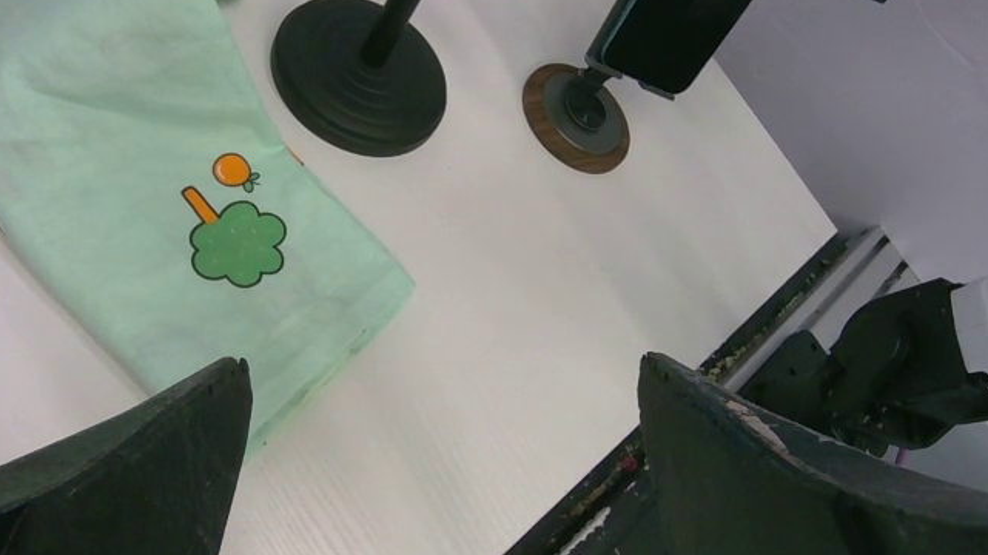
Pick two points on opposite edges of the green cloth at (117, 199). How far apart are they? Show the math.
Actual size ≈ 13.7 cm
Opposite edges: (32, 272), (252, 85)
Size in pixels = √((252 - 32)² + (272 - 85)²) = 289 px
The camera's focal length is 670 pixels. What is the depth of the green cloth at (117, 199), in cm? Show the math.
Depth = focal length · actual size / size in pixels = 670 · 13.7 / 289 = 31.8 cm
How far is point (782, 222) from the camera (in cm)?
58.2
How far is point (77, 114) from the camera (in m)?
0.309
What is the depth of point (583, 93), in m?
0.493
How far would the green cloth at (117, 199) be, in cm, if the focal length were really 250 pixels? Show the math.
Depth = focal length · actual size / size in pixels = 250 · 13.7 / 289 = 11.9 cm
